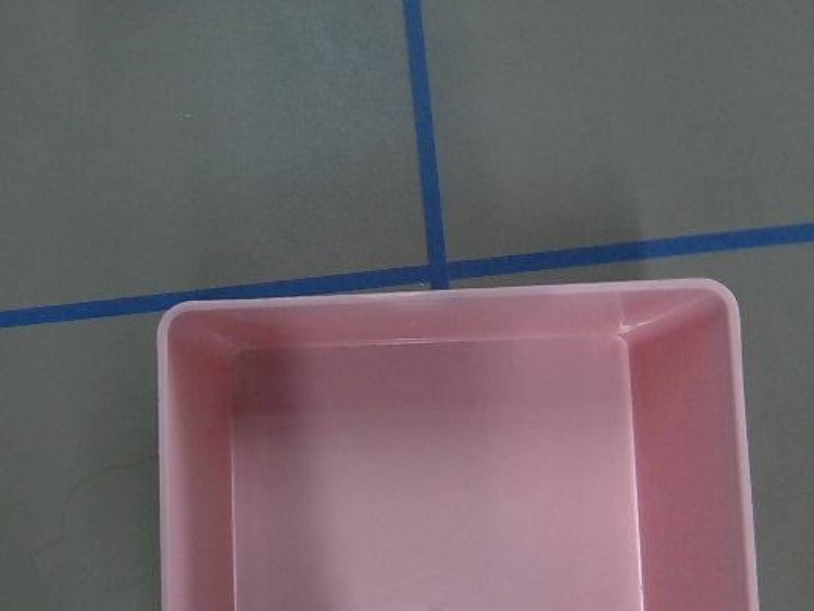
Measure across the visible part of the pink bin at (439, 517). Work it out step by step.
Physical size ≈ 24.6 cm
Edges: (162, 525), (752, 514)
Apparent size = sqrt((752 - 162)^2 + (525 - 514)^2) = 590 px
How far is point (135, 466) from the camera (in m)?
0.42
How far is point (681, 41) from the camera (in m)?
0.41
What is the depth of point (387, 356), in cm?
41.0
